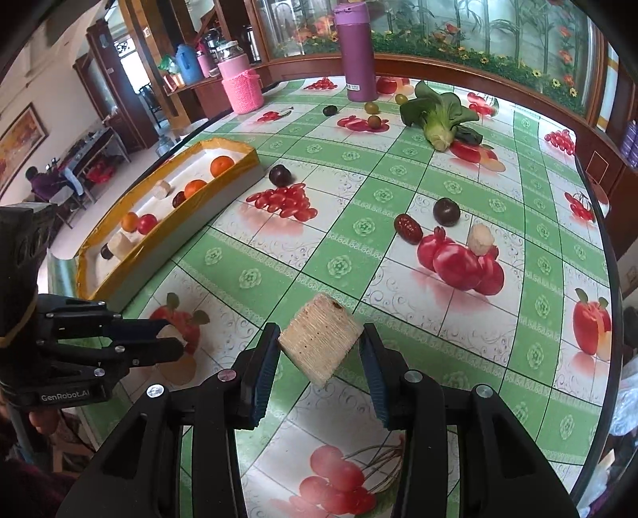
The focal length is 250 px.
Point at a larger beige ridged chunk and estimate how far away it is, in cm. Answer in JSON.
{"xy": [321, 344], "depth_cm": 9.8}
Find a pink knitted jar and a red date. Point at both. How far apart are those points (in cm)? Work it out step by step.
Pink knitted jar: pixel (241, 90), depth ≈ 41.9 cm
Red date: pixel (408, 233), depth ≈ 20.1 cm
Difference in the image plane ≈ 43.3 cm
Depth difference = 41.9 − 20.1 = 21.8 cm
Distance = √(difference in the image plane² + depth difference²) = √(43.3² + 21.8²) = 48.5 cm
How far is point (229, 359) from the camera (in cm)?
17.9
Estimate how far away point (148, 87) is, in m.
2.597
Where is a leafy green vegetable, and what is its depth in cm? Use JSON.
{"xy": [439, 116], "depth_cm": 26.4}
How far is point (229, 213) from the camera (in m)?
0.274
